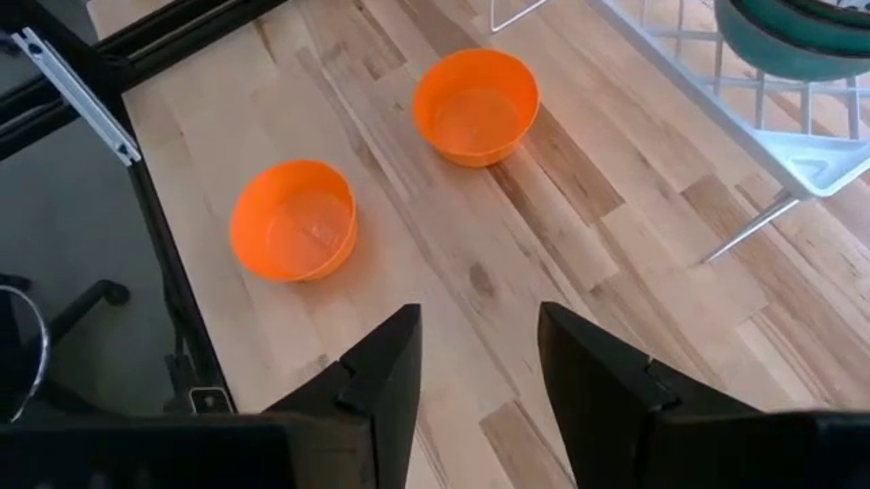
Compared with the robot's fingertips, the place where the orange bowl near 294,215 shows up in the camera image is higher.
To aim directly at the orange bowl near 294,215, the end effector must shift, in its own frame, down.
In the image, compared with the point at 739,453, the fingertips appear higher.
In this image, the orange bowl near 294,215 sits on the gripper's left.
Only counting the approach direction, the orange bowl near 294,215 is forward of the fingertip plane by 34.1 centimeters.
